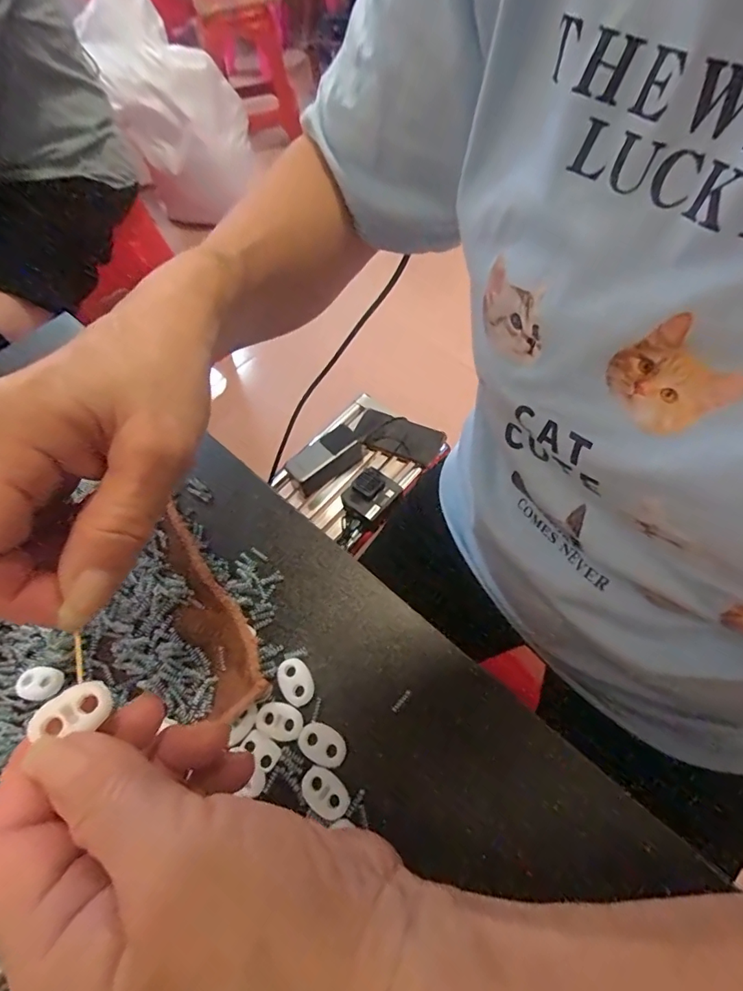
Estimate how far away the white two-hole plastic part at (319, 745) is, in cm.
21.2
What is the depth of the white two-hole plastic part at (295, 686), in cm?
22.7
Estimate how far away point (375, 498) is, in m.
0.724
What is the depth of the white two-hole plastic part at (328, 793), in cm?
20.2
